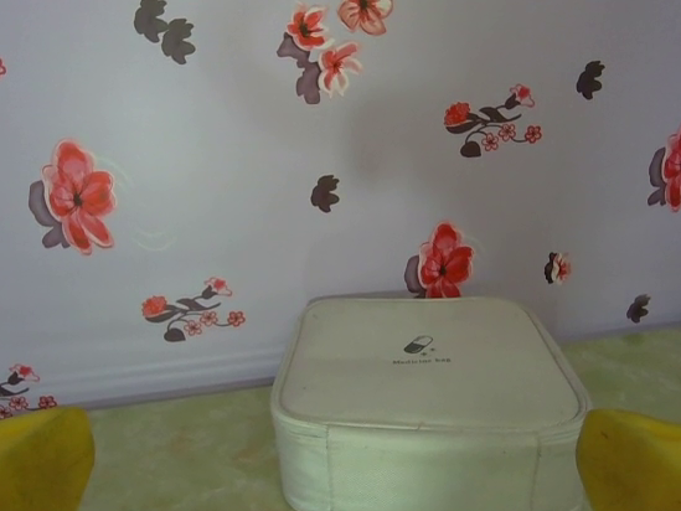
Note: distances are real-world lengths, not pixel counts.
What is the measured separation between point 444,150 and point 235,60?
0.822 ft

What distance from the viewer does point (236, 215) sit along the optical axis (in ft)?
1.782

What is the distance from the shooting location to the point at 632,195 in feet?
2.035

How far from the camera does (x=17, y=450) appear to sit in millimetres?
73

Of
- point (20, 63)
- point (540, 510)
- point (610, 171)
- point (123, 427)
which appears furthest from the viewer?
point (610, 171)

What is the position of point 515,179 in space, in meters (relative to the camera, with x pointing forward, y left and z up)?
(0.587, -0.209, 0.091)

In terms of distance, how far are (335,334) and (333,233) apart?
0.413 feet

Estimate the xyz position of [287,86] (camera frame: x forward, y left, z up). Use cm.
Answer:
(51.1, 5.6, 17.9)

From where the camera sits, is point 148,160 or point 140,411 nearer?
point 148,160

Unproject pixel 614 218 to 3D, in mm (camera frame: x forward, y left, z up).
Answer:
(627, -350, 47)

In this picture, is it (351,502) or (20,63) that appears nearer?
(351,502)

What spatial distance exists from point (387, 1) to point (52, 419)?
0.520m

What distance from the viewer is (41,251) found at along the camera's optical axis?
518 mm

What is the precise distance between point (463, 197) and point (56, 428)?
0.545m

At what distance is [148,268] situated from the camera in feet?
1.784

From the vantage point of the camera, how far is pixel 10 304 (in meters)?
0.529

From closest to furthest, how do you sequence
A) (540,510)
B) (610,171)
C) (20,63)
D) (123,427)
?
(540,510)
(20,63)
(123,427)
(610,171)

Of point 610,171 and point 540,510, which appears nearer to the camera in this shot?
point 540,510

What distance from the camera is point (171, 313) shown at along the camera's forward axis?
56.4cm

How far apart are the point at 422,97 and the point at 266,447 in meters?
0.404

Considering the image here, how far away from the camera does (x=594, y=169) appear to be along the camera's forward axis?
1.970 ft

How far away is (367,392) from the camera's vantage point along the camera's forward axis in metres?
0.408

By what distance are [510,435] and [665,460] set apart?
1.033 ft
